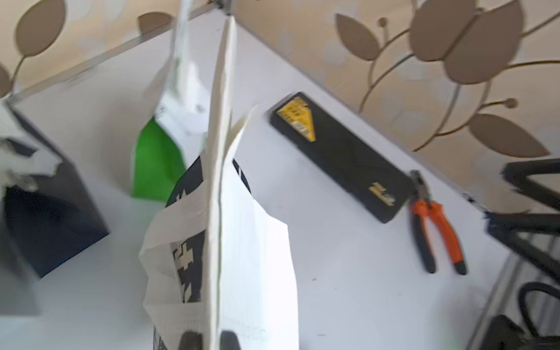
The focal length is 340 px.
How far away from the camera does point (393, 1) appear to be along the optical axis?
617 millimetres

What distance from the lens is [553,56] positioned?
547mm

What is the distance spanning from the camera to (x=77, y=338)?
357 mm

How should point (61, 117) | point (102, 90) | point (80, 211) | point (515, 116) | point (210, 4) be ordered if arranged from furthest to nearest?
1. point (210, 4)
2. point (515, 116)
3. point (102, 90)
4. point (61, 117)
5. point (80, 211)

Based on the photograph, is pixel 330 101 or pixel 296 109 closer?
pixel 296 109

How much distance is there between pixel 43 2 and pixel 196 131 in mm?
346

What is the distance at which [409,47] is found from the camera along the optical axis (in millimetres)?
644

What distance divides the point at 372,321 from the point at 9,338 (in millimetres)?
439

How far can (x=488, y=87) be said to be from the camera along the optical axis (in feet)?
2.007

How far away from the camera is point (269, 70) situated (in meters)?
0.684

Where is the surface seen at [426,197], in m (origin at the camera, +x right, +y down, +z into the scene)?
(0.219, 0.032, 0.597)

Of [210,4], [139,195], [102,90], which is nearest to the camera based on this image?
[139,195]

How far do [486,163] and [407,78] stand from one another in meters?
0.190

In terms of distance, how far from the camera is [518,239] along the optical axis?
0.894 feet

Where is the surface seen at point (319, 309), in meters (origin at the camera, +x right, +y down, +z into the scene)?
(0.044, 0.161, 0.465)

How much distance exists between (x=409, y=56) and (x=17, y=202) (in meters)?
0.638

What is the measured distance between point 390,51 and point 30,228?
63.4 centimetres

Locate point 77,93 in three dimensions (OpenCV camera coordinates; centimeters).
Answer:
(-35.1, -13.2, 52.3)

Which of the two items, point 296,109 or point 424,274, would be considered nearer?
point 424,274

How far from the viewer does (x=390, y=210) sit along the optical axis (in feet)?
1.815

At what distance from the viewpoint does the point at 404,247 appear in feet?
1.820

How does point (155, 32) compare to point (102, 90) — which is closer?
point (102, 90)

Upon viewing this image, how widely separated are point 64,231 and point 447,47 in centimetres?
62.8
